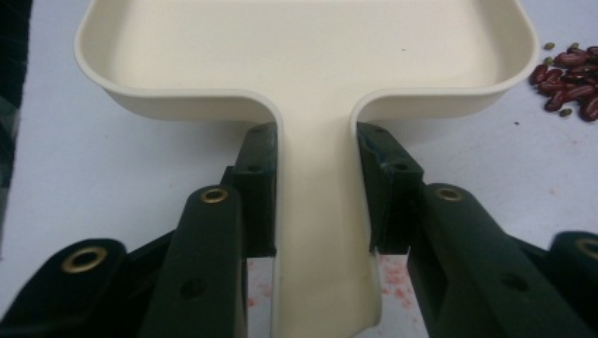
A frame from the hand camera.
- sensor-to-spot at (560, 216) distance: 15 cm
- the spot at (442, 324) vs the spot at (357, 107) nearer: the spot at (442, 324)
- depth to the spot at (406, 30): 13 cm
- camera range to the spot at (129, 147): 19 cm
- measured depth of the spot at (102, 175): 18 cm
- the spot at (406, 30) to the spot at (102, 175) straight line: 18 cm
